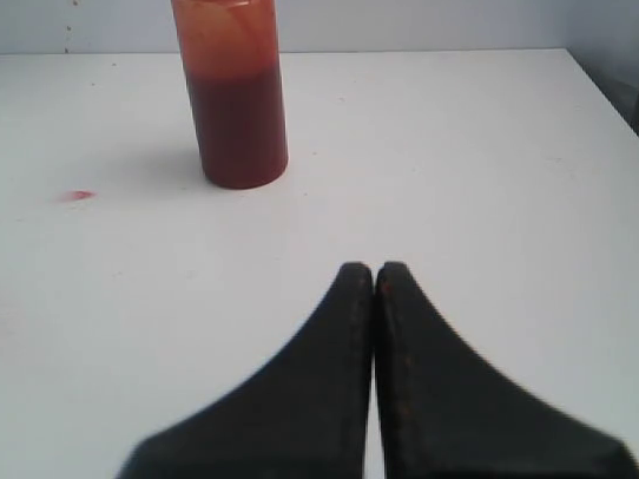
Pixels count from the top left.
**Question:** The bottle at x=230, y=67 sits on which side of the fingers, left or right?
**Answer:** left

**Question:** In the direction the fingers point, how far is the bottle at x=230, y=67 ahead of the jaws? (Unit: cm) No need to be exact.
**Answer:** about 33 cm

